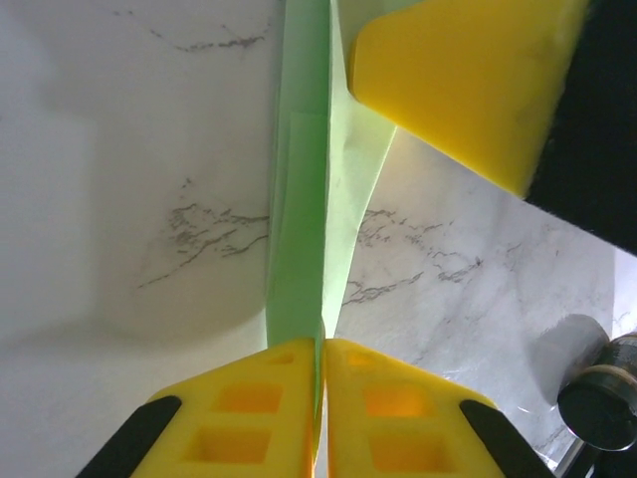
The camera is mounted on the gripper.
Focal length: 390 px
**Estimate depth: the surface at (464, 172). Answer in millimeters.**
137 mm or so.

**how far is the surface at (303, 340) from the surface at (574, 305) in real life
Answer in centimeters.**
That's roughly 22.2 cm.

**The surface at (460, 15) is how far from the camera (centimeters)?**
That's 6.0 cm.

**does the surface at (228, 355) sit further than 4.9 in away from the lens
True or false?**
false

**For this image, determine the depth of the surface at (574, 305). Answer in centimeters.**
Close to 23.8 cm.

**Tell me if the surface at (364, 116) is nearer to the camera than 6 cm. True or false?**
false

